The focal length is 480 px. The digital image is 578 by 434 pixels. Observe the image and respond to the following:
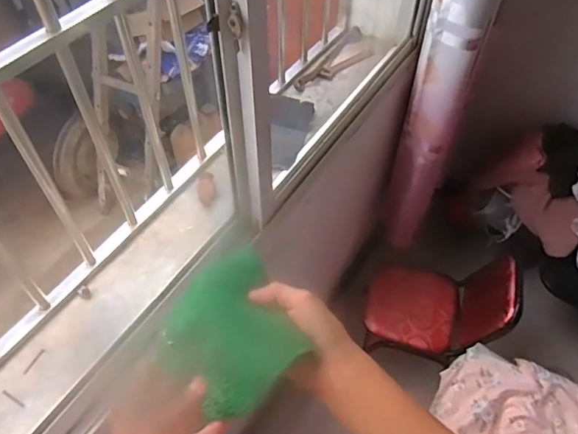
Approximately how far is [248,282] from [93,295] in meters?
0.612

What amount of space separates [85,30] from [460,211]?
2.132 m

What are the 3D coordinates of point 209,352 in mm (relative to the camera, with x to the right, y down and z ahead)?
(-70, 117, 419)

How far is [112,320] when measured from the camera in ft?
3.043

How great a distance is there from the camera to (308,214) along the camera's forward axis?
5.471ft

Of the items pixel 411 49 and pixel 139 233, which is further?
pixel 411 49

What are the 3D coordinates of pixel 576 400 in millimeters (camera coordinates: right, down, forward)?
(798, 508, 1398)

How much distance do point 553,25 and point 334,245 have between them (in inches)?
40.50

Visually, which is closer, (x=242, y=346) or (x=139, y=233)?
(x=242, y=346)

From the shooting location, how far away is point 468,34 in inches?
47.73

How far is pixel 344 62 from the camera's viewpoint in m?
1.451

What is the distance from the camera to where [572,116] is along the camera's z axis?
5.813ft

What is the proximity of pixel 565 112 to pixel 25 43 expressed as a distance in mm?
1785

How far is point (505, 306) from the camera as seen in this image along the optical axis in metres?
1.504

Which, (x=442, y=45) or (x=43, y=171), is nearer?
(x=43, y=171)

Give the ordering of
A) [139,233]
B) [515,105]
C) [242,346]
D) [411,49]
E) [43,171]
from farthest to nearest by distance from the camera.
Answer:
[515,105] > [411,49] > [139,233] > [43,171] > [242,346]

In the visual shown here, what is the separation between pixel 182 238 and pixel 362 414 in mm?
718

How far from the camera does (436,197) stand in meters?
2.128

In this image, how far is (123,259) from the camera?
1.018 m

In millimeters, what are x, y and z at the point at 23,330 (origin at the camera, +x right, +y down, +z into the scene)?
(-495, 211, 882)

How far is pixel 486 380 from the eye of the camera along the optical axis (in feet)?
4.677

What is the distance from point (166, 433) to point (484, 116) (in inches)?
73.34

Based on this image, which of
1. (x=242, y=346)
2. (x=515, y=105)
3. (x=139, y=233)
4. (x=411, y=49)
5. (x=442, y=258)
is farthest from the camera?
(x=442, y=258)
